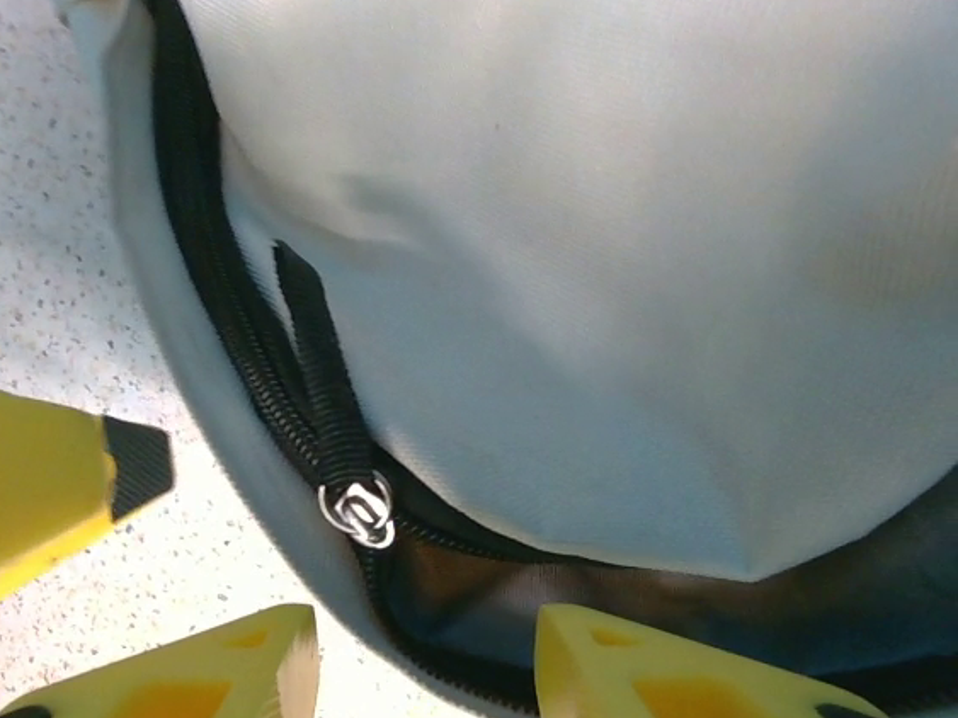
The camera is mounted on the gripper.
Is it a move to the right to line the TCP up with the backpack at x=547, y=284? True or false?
True
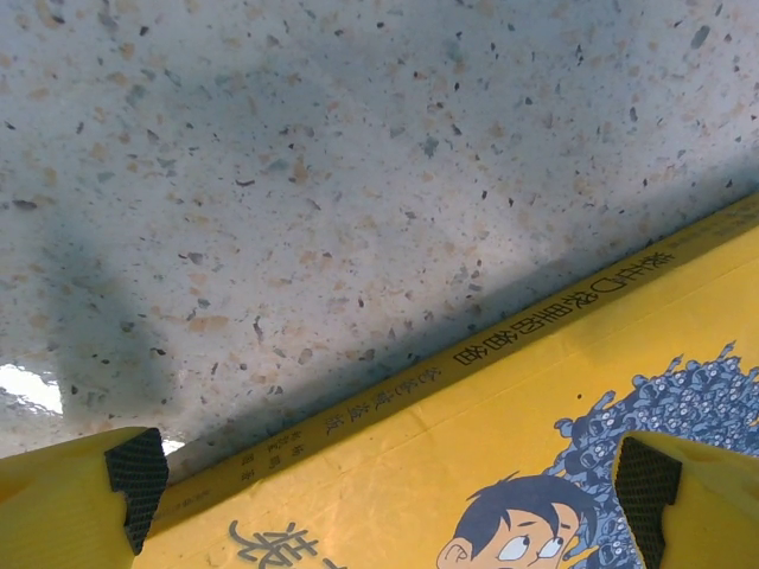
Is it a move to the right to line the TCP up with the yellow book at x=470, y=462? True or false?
True
